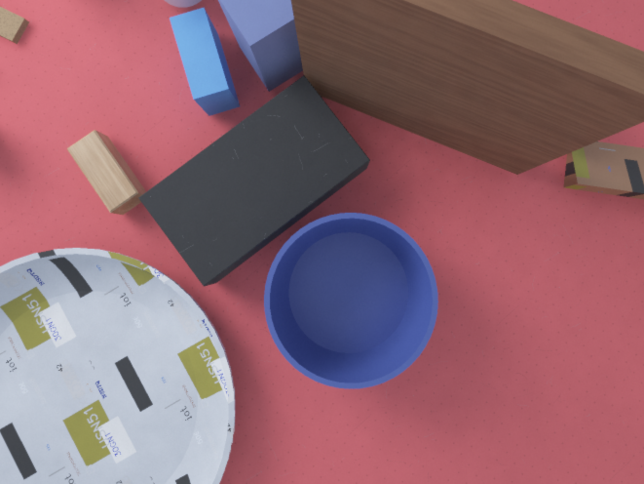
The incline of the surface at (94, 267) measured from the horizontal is 26 degrees.
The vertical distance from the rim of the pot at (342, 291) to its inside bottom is 6 cm.
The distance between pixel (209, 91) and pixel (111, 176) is 11 cm.
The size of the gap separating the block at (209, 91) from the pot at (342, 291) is 13 cm.
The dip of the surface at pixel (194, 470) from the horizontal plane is 20 degrees.
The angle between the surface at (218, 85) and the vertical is 89 degrees.
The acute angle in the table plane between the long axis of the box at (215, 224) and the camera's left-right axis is 37 degrees.
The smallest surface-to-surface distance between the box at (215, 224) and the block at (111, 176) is 1 cm.
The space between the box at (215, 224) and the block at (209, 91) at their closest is 3 cm.
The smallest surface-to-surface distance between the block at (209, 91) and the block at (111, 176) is 9 cm.
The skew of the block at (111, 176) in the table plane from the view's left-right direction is 54 degrees.
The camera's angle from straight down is 2 degrees.
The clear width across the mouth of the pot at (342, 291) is 12 cm.
